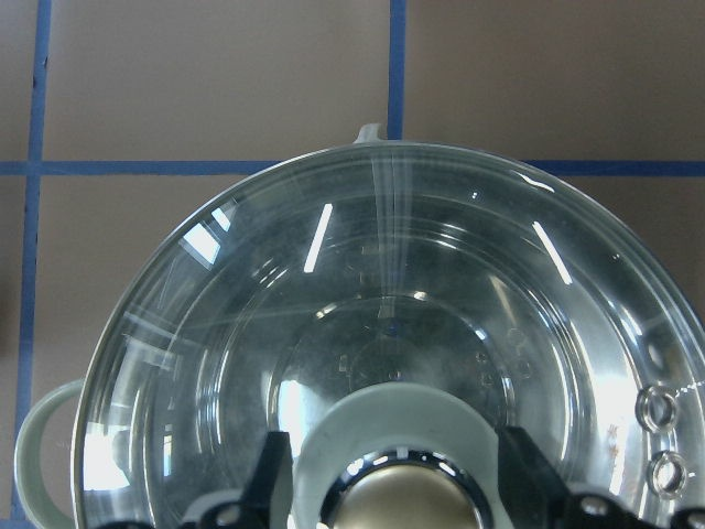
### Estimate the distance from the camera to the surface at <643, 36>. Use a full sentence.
The distance between the lens and the surface at <643, 36> is 322 mm.

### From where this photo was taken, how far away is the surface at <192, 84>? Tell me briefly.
The surface at <192, 84> is at a depth of 339 mm.

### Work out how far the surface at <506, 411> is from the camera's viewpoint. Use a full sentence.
Seen from the camera, the surface at <506, 411> lies at a depth of 258 mm.

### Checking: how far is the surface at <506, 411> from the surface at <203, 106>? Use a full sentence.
The surface at <203, 106> lies at a distance from the surface at <506, 411> of about 265 mm.

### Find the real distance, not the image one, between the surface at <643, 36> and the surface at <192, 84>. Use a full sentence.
The 3D distance between the surface at <643, 36> and the surface at <192, 84> comes to 294 mm.

